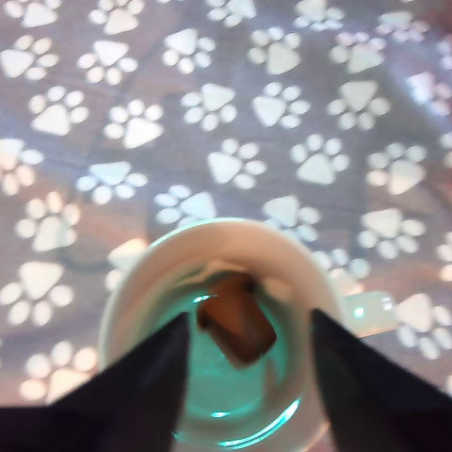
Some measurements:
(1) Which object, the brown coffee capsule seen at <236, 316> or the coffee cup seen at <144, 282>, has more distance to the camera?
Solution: brown coffee capsule
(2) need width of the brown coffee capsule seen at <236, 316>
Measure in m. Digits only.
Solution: 0.040
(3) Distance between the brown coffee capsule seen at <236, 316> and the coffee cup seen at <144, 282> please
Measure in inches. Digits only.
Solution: 2.2
